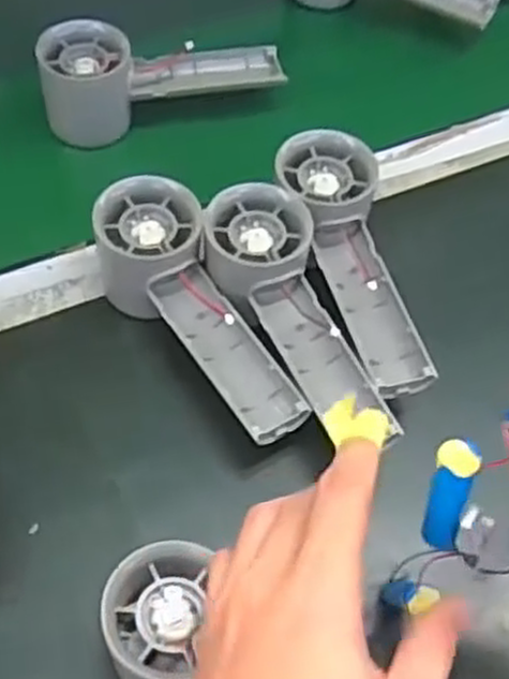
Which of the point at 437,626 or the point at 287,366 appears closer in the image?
the point at 437,626

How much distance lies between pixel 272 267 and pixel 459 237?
13.8cm

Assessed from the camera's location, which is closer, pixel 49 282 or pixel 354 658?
pixel 354 658

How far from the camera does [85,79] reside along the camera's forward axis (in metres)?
0.527

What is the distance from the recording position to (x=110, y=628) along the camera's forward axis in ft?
1.056

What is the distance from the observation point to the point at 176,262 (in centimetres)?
44.2

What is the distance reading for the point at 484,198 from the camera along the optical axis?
0.537 meters

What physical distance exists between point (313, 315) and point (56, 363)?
0.482 ft

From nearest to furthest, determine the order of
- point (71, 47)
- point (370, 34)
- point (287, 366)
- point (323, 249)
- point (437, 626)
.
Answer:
point (437, 626) → point (287, 366) → point (323, 249) → point (71, 47) → point (370, 34)

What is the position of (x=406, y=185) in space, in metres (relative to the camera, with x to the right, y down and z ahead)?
(0.095, -0.096, 0.540)

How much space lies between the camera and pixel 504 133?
57.4cm

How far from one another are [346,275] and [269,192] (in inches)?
2.44

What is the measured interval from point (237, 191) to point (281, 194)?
0.079 ft

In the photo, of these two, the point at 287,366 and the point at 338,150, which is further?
the point at 338,150

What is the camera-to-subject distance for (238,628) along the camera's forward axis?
256mm

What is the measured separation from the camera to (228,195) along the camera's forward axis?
0.445m

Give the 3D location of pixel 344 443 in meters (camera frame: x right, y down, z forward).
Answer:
(0.032, 0.038, 0.299)

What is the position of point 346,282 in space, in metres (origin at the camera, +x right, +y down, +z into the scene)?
(0.050, -0.031, 0.463)

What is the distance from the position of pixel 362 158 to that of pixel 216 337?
134 millimetres

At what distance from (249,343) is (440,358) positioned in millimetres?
113

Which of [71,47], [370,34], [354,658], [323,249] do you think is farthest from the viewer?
[370,34]

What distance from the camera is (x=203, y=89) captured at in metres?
0.556

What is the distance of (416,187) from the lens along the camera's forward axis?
1.771 ft
